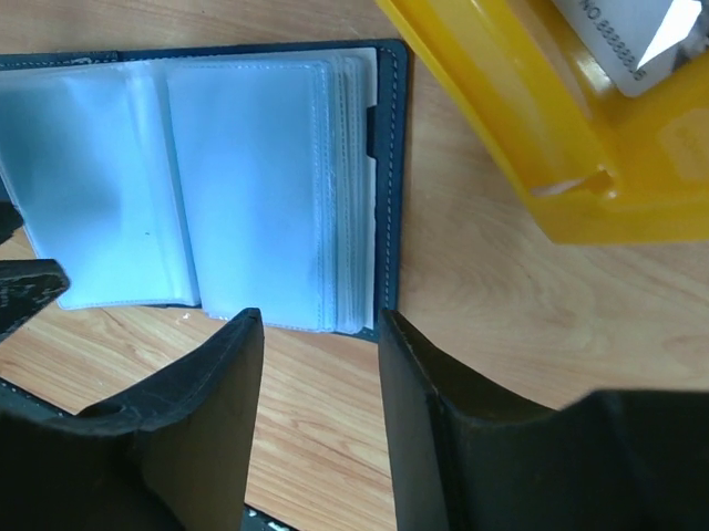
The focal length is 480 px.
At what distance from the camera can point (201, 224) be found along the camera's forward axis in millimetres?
171

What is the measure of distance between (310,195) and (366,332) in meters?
0.06

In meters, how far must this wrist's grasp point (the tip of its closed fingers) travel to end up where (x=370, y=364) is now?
0.06

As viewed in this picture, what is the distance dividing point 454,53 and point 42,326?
0.26 m

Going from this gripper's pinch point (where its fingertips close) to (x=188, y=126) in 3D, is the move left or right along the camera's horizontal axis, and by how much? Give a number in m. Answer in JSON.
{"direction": "left", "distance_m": 0.039}

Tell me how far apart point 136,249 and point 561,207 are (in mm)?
153

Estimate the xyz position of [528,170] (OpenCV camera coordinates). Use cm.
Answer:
(3.9, -2.1, 10.9)

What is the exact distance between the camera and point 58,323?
0.24m

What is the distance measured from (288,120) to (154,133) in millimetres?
51

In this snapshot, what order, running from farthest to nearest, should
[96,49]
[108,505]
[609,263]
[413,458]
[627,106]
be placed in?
1. [96,49]
2. [609,263]
3. [627,106]
4. [413,458]
5. [108,505]

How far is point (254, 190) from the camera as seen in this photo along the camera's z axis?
159 mm

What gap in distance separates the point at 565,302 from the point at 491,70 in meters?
0.09

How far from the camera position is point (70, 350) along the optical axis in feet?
0.82

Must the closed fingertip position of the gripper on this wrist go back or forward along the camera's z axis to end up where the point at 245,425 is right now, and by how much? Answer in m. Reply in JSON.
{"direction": "back", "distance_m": 0.036}

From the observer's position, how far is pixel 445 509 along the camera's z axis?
2.61 inches

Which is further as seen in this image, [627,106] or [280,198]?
[280,198]

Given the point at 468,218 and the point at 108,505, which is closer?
the point at 108,505

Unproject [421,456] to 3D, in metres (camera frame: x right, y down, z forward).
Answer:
(0.011, 0.032, 0.081)

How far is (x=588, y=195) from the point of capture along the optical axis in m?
0.10

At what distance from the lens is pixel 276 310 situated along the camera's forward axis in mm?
177

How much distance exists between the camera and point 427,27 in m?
0.10

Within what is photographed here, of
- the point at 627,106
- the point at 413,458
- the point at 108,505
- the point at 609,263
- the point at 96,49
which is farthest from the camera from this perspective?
the point at 96,49

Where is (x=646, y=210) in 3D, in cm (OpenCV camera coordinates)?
(5.3, -1.0, 9.0)

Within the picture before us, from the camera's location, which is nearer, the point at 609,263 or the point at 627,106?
the point at 627,106

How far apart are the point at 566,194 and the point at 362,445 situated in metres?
0.15

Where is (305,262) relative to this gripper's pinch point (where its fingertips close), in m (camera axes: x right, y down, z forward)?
(0.000, -0.018, 0.017)

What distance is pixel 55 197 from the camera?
0.17 meters
